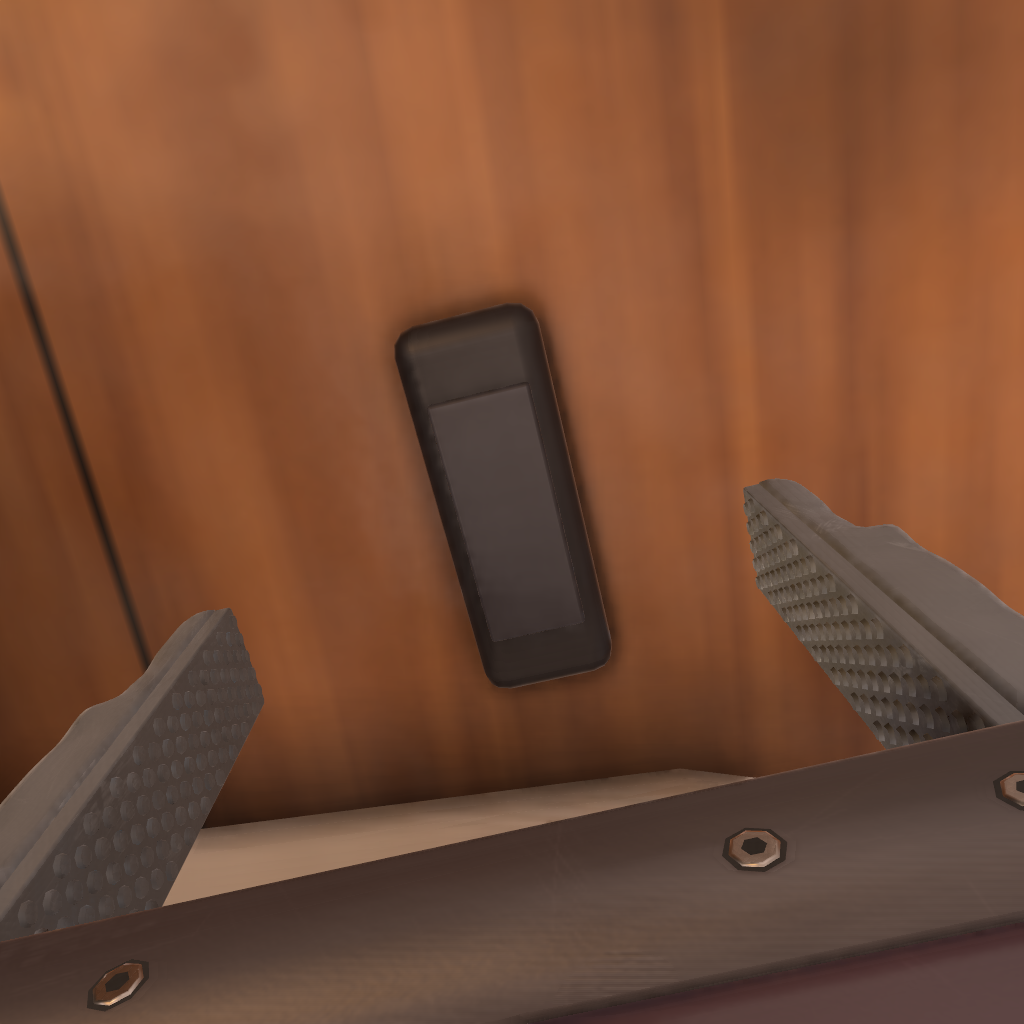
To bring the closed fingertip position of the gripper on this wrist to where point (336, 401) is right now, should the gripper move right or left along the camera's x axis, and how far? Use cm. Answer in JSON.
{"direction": "left", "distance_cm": 5.9}

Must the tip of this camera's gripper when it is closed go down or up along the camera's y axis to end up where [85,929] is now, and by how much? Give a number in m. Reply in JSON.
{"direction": "down", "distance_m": 0.018}

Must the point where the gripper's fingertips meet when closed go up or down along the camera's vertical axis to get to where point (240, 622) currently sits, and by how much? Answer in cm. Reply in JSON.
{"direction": "down", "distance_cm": 2.4}

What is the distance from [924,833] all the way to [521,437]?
0.755 feet

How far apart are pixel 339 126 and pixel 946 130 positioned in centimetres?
19.4

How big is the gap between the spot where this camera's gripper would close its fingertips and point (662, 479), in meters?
0.144

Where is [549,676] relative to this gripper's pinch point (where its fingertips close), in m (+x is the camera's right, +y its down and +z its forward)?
(0.017, 0.043, 0.135)

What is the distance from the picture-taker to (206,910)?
0.239 ft

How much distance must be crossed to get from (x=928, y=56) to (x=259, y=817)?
0.371 m

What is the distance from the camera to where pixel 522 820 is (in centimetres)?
29.3

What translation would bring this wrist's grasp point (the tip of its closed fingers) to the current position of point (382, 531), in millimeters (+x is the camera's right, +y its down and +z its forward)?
(-45, -11, 134)

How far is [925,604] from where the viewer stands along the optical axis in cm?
11.3

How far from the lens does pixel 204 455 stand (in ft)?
1.013

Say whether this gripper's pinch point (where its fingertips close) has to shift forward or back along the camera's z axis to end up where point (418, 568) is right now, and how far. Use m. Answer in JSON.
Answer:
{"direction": "forward", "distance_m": 0.139}

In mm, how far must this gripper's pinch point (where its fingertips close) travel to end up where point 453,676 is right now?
162

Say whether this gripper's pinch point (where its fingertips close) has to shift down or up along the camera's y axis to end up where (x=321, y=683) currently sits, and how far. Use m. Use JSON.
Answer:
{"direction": "down", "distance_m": 0.050}

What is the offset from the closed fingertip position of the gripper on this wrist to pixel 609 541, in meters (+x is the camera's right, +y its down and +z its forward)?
(0.040, -0.007, 0.136)

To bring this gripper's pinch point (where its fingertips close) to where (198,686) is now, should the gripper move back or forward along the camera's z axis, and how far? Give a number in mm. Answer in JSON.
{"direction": "back", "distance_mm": 25}

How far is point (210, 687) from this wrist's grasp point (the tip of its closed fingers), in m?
0.060

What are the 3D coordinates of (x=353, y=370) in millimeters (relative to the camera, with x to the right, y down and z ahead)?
(-55, -49, 299)
